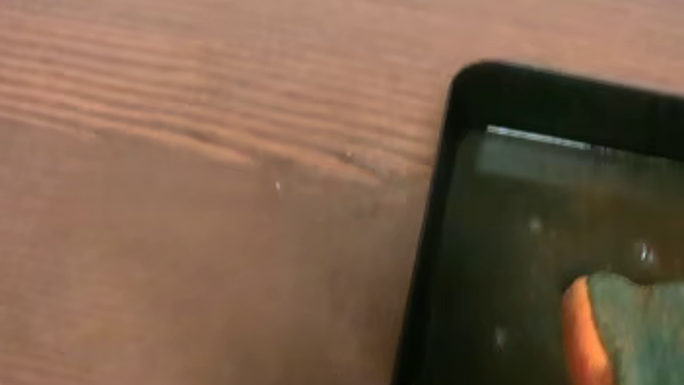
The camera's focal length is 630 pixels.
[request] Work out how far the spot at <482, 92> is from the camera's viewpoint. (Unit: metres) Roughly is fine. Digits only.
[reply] 0.30
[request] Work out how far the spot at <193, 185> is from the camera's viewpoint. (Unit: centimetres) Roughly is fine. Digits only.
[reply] 30
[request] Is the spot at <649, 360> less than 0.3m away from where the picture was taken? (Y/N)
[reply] Y.
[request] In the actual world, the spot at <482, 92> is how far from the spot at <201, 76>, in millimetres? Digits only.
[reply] 148
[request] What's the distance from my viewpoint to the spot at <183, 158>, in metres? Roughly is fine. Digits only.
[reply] 0.31
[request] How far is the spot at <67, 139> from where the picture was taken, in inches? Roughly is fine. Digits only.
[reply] 13
